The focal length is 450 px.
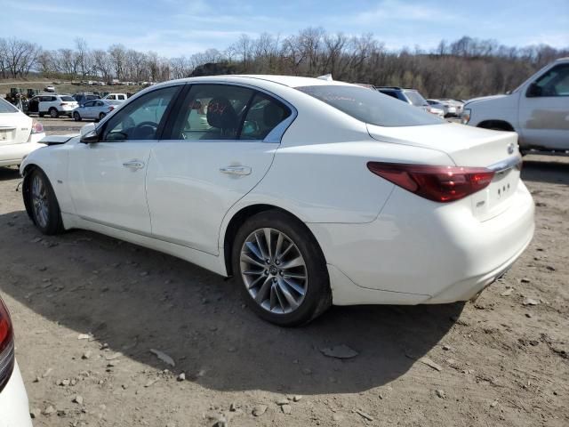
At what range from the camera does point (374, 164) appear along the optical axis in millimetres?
2412

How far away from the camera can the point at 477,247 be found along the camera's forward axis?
2328 millimetres

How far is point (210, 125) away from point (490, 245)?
2.06 metres

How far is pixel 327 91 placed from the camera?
3.16m

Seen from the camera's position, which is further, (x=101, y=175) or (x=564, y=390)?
(x=101, y=175)

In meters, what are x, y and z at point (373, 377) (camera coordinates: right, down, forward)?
(0.50, 0.91, 2.48)

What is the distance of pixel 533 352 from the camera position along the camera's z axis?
8.80 feet

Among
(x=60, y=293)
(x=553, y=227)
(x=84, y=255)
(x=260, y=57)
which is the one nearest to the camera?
(x=60, y=293)

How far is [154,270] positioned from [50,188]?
1.63 meters

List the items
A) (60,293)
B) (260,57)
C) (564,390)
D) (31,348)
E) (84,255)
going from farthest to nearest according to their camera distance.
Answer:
1. (260,57)
2. (84,255)
3. (60,293)
4. (31,348)
5. (564,390)

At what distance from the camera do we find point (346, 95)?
3160 millimetres

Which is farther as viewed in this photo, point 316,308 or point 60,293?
point 60,293

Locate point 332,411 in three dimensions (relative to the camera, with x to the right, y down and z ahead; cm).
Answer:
(24, 99, 223)

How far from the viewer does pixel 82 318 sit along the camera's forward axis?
3.13m

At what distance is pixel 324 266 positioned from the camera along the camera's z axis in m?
2.65

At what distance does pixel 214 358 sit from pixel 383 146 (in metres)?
1.59

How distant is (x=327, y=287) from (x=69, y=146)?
3107mm

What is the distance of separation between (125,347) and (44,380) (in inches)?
18.4

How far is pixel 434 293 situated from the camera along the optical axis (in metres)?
2.36

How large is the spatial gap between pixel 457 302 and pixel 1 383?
112 inches

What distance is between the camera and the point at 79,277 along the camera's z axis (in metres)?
3.79

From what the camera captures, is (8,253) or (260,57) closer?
(8,253)

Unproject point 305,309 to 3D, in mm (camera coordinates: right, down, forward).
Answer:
(129, 590, 2758)
